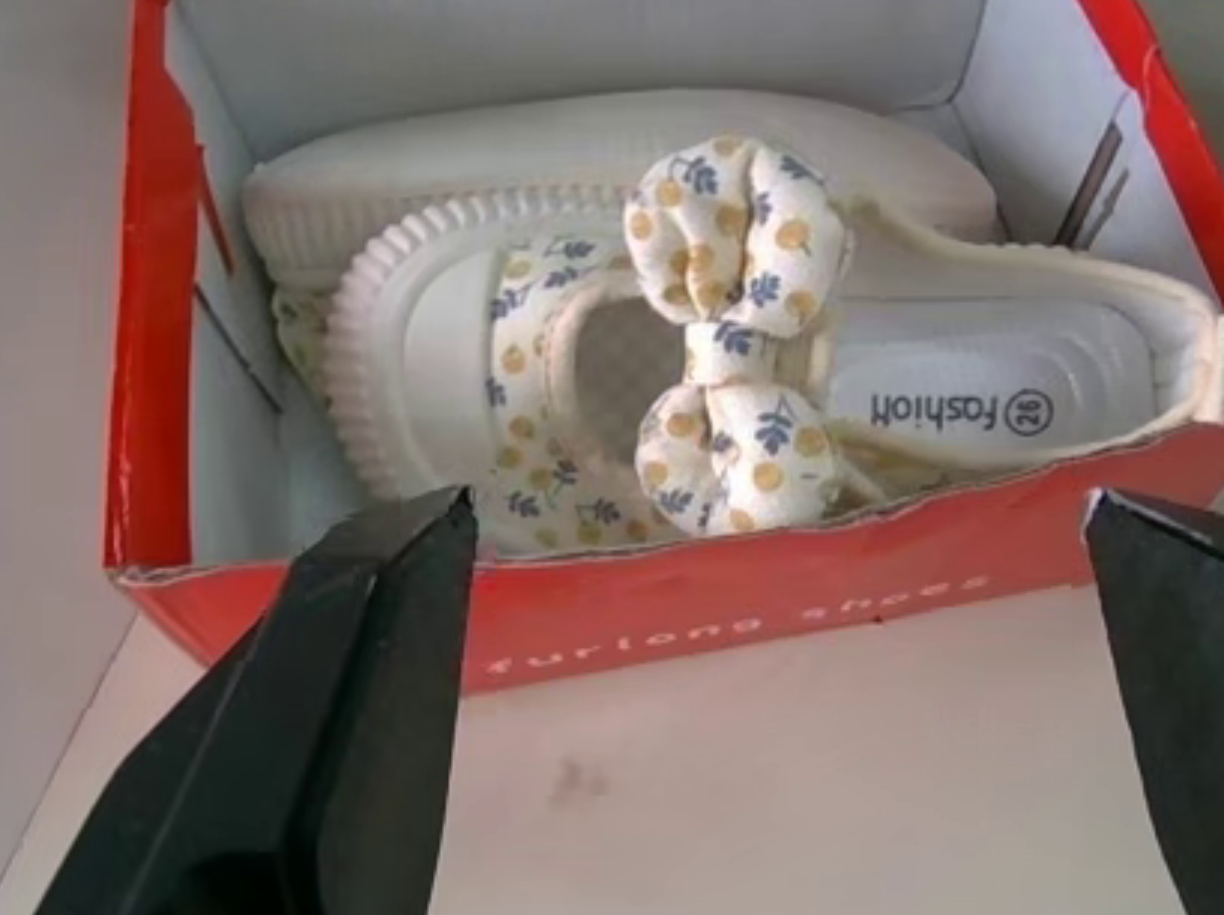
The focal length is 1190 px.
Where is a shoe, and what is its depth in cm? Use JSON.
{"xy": [737, 351], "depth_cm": 18.4}
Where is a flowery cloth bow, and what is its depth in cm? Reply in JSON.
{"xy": [731, 228], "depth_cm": 18.1}
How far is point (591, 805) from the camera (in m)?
0.226
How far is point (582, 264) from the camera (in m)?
0.221
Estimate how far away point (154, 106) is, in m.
0.224
